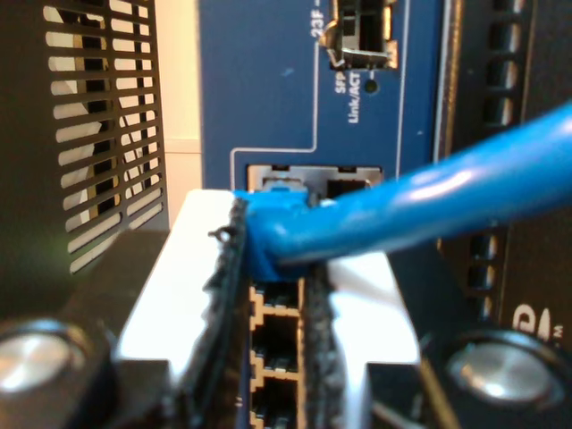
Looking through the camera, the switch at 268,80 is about 10.0 centimeters away.
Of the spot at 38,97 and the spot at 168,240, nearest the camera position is the spot at 168,240.
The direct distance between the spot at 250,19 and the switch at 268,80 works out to 1.1 centimeters.
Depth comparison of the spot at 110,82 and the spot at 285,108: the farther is the spot at 110,82.
